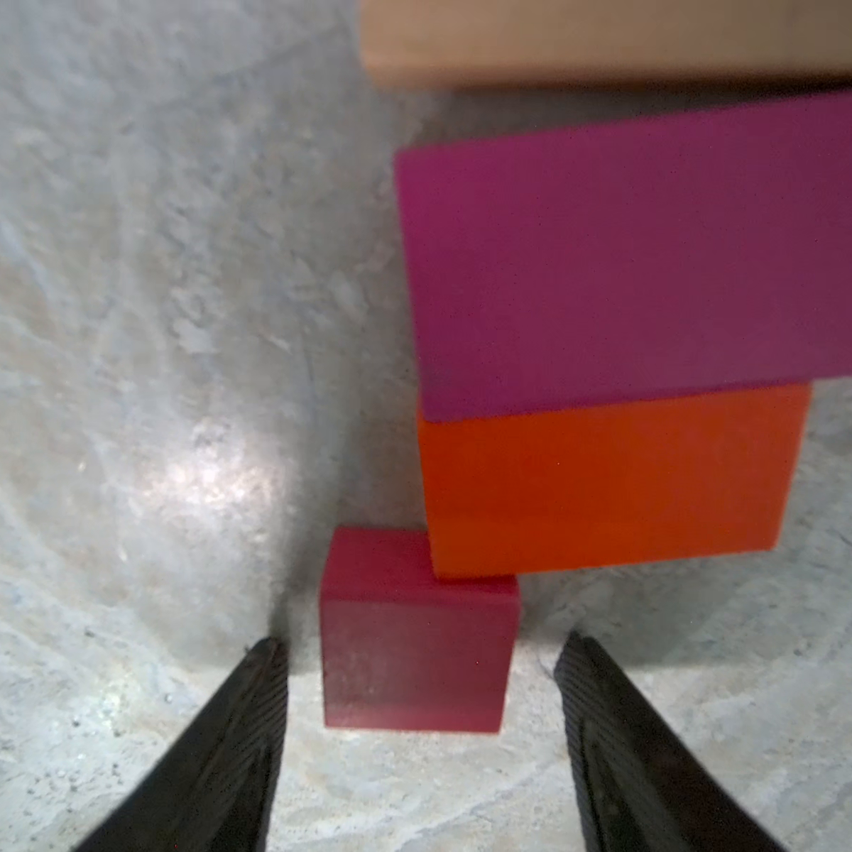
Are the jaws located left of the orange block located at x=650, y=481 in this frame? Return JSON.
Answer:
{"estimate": true}
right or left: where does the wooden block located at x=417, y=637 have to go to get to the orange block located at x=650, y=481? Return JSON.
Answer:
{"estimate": "right"}
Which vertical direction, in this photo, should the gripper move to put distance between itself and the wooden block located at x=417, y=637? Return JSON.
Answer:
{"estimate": "down"}
